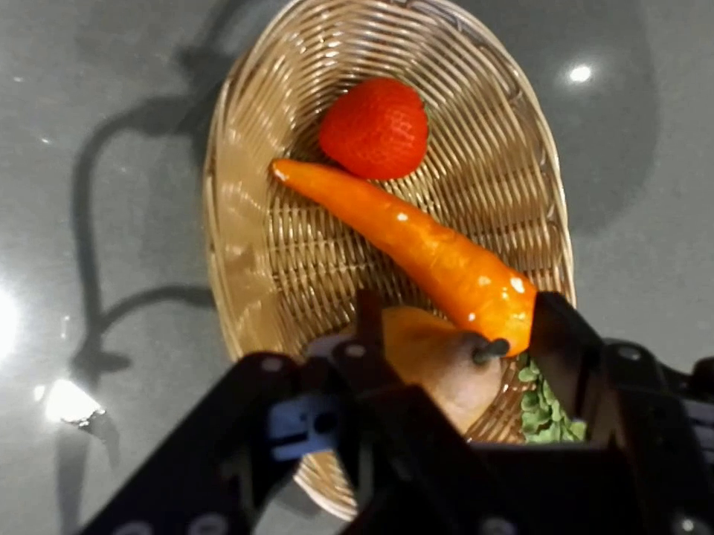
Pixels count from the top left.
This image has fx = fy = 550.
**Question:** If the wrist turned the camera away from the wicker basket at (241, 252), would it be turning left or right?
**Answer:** Right.

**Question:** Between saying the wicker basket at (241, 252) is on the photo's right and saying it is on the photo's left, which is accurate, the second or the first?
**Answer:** The second.

